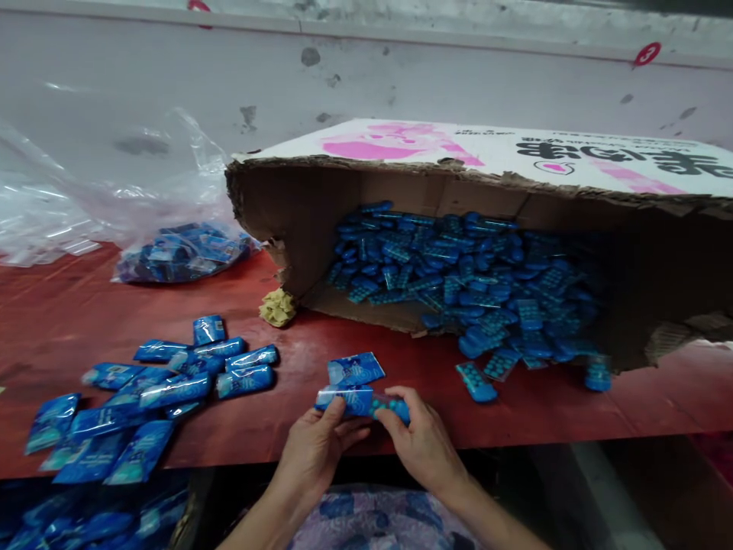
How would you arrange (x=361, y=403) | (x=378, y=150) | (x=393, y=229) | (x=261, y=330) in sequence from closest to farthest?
(x=378, y=150), (x=361, y=403), (x=261, y=330), (x=393, y=229)

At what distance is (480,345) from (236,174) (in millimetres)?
436

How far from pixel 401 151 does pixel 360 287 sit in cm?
33.2

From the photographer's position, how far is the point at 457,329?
0.424 meters

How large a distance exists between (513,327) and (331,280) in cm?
36.6

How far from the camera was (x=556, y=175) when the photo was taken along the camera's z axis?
19.1 cm

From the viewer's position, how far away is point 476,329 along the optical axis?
39.3 centimetres

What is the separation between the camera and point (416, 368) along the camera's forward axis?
0.380 meters

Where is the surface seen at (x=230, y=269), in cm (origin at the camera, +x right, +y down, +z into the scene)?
(-32.6, -1.6, 61.1)

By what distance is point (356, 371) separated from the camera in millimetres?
380

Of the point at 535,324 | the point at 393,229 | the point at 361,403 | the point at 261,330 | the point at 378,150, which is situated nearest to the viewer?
the point at 378,150

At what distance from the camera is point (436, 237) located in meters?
0.460

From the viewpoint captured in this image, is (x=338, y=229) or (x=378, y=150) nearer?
(x=378, y=150)

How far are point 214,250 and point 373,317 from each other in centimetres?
38.3

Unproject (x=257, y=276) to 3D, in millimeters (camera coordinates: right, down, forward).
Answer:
(-255, 4, 590)

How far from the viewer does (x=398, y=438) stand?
25.3 cm

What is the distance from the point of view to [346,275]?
0.532 m

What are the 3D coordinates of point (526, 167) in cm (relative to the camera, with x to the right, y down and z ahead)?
(14.7, -13.1, 20.5)

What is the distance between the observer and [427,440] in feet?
0.780

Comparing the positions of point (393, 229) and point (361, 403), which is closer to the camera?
point (361, 403)

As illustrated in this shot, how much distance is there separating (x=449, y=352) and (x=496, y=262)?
25.7 centimetres

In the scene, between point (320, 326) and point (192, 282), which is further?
point (192, 282)

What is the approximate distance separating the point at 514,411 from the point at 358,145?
1.660ft
